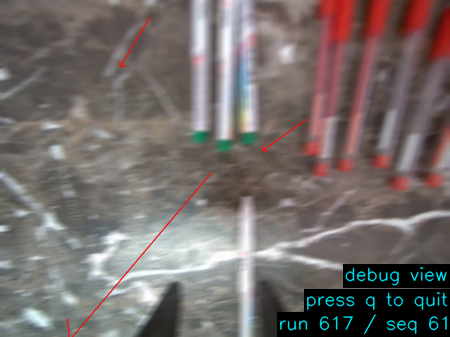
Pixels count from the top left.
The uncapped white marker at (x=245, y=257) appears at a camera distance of 0.15 metres.
